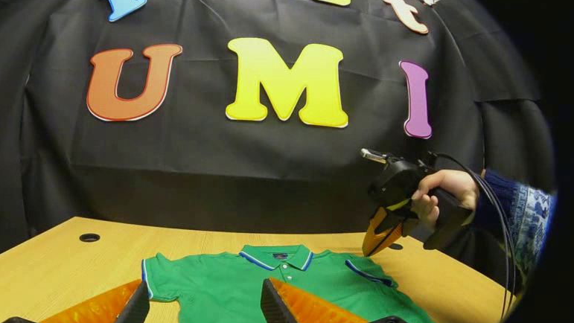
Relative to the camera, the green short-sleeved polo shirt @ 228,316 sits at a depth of 9.7 in.
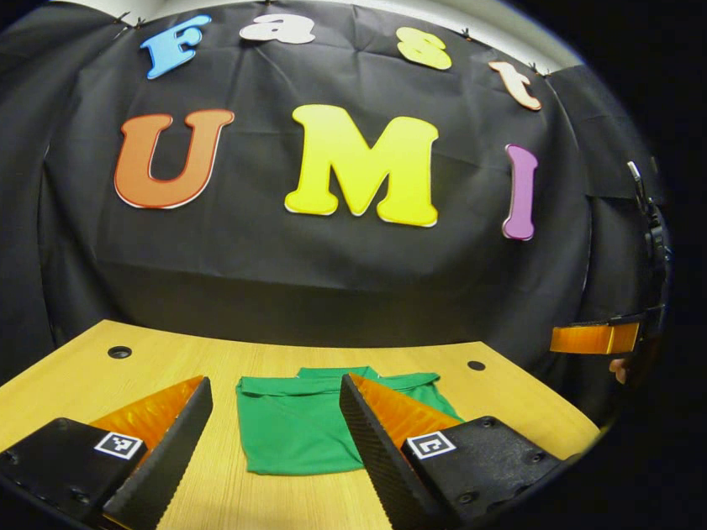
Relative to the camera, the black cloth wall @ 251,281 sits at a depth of 21.2 in.
